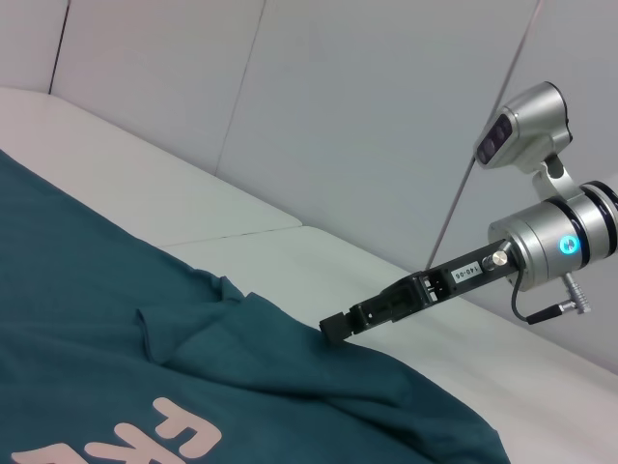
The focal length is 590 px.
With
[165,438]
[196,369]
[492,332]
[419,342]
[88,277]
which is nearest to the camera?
[165,438]

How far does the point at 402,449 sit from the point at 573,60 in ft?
1.769

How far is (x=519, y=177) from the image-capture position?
745 mm

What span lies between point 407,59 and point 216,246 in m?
0.374

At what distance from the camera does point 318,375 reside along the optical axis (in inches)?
16.41

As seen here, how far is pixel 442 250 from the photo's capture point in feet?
2.620

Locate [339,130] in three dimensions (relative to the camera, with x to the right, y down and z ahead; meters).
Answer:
(0.053, -0.154, 0.852)

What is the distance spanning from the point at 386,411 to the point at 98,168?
52.2cm

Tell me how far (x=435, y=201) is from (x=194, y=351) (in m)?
0.482

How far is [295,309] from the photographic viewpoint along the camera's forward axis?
1.819ft

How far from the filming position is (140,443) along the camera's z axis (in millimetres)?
313

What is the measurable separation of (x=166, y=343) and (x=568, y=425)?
364 mm

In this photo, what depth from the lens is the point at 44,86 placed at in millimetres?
1070

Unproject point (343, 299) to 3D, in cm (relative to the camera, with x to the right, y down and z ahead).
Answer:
(4.4, 6.7, 62.7)

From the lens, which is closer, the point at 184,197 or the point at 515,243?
the point at 515,243

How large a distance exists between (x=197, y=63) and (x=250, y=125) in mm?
141

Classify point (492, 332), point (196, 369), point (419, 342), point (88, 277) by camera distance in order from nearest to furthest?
point (196, 369) → point (88, 277) → point (419, 342) → point (492, 332)

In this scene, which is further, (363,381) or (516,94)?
(516,94)

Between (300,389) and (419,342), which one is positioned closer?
(300,389)

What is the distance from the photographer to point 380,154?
82.6cm

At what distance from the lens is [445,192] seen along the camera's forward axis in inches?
31.09

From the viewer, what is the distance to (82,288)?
0.448 meters

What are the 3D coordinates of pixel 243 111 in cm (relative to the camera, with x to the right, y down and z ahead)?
(-9.2, -19.6, 92.4)
